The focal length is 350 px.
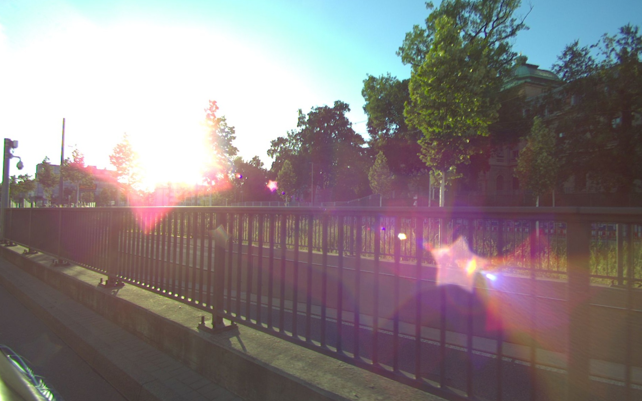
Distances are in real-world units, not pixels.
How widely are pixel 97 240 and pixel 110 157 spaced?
62.7 feet

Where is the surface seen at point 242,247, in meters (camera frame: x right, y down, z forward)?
(-2.43, 1.42, 10.88)

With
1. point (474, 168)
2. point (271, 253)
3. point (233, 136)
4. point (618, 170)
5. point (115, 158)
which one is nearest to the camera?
point (271, 253)

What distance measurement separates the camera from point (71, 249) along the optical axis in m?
5.69

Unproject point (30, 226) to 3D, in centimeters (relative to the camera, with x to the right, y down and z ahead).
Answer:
(-652, 56, 769)

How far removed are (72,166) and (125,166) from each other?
10.3 meters

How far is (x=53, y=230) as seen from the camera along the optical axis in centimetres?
638

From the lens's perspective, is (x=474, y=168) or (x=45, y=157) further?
(x=474, y=168)

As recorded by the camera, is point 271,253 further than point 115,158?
No

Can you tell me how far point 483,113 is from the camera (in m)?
8.40

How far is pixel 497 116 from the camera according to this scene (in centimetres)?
827

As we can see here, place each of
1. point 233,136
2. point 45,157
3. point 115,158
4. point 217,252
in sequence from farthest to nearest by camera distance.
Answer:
point 45,157
point 115,158
point 233,136
point 217,252

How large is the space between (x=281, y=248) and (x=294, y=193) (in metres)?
23.5

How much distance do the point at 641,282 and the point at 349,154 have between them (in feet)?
181

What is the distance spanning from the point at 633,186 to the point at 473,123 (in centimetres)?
2659

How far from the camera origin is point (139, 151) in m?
23.1

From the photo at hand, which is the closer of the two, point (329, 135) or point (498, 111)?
point (498, 111)

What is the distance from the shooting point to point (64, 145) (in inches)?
1287

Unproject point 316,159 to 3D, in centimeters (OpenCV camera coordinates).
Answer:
(-71, -648, 5726)

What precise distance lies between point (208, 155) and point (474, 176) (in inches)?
1747

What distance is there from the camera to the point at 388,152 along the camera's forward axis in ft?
125

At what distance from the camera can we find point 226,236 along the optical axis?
14.4 m

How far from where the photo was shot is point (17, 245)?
9054mm
